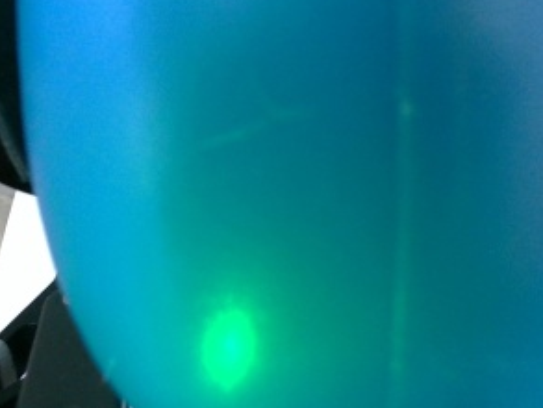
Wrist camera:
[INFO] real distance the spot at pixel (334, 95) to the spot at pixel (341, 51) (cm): 0.4
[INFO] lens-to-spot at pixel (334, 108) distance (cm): 4.0
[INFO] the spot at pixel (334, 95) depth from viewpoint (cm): 4.0
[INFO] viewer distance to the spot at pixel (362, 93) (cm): 4.0
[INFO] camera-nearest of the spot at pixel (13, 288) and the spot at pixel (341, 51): spot at pixel (341, 51)
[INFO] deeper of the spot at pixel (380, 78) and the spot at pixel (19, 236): spot at pixel (19, 236)
